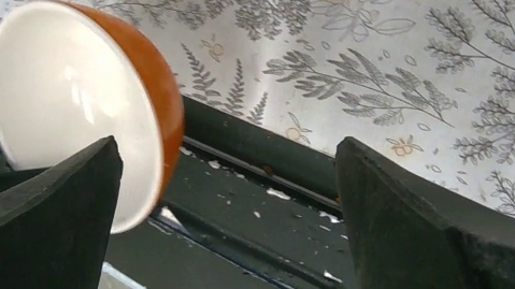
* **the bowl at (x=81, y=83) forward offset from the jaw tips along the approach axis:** 77mm
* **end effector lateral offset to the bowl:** 77mm left
